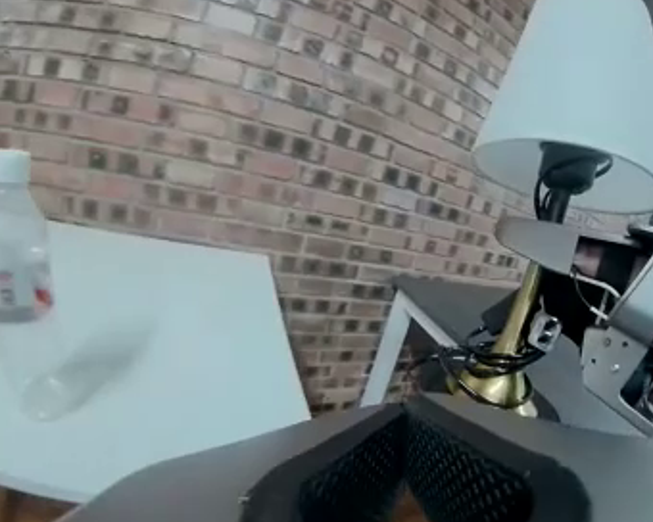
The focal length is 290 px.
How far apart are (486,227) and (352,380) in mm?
742

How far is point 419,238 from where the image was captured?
86.8cm

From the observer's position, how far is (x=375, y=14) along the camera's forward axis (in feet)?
1.925

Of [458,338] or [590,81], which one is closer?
[590,81]

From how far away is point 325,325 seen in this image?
89.2 cm

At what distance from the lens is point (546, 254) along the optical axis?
150 millimetres

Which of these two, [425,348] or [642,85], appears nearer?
[642,85]

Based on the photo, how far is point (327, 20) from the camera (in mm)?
574

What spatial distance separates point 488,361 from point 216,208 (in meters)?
0.662

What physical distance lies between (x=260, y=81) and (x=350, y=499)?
2.403 ft

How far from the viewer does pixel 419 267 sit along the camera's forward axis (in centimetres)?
90.8

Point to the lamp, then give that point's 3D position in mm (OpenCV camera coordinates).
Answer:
[579,77], at (146, -112, 112)

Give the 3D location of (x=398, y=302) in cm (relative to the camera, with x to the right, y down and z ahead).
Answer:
(22.0, 13.1, 87.6)

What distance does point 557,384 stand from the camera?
0.438 metres

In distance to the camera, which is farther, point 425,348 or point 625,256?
point 425,348

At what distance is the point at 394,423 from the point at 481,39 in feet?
3.363

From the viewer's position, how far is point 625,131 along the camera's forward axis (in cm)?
10.0

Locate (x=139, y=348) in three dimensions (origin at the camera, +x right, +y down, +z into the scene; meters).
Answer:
(-0.241, 0.110, 0.347)
